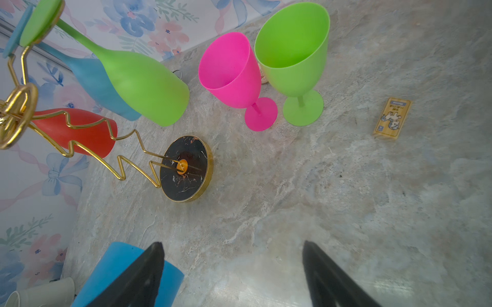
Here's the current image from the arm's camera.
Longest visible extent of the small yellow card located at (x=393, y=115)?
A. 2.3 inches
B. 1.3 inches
A. 2.3 inches
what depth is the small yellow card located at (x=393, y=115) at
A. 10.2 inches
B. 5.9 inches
A. 10.2 inches
